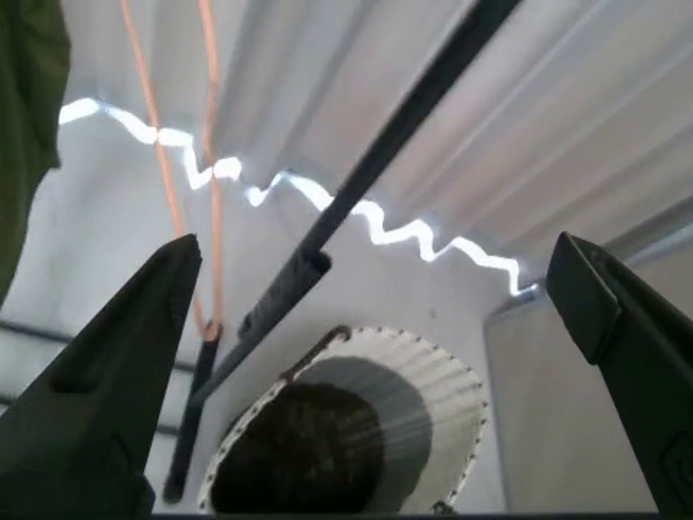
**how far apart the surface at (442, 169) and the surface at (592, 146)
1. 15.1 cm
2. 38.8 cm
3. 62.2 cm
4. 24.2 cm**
2. 38.8 cm

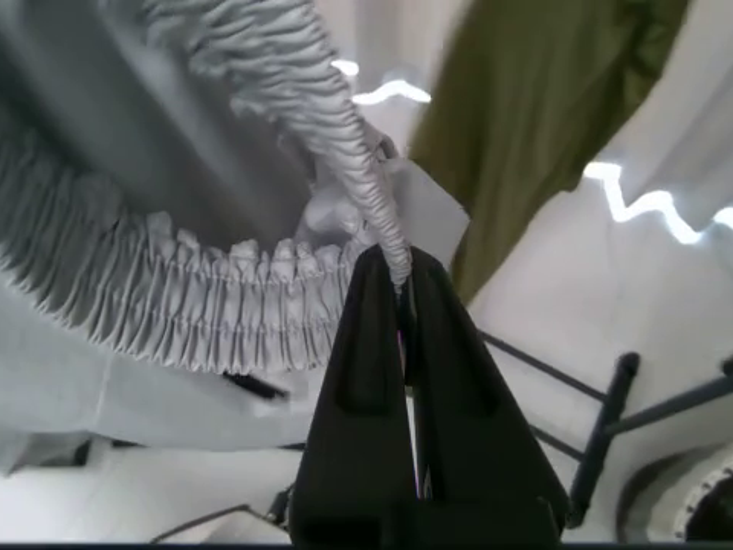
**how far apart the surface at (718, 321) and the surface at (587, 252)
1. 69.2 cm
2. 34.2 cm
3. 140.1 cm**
2. 34.2 cm

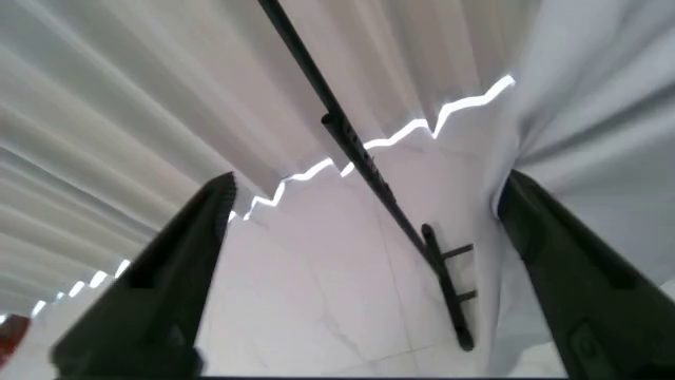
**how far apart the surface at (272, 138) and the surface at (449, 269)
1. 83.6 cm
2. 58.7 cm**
1. 83.6 cm

